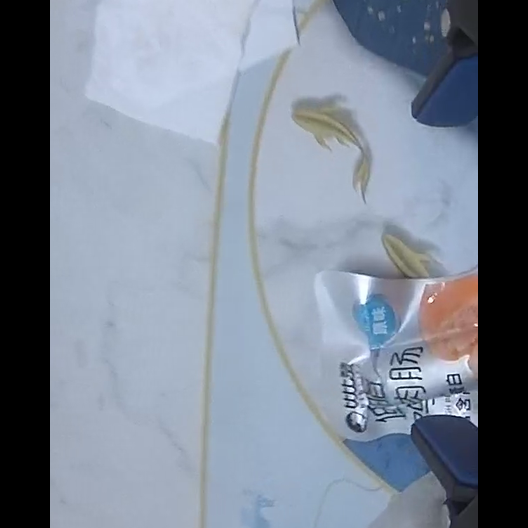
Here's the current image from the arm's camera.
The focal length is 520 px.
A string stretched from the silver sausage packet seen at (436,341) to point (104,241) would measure 0.226 meters.
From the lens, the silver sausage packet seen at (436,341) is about 0.169 meters away.
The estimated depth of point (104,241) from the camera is 0.324 meters.
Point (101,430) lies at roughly 0.343 meters from the camera.
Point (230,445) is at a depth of 0.258 meters.
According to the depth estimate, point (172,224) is 0.277 meters from the camera.
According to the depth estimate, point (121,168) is 0.309 meters from the camera.
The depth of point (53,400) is 0.391 meters.
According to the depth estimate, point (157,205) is 0.286 meters from the camera.
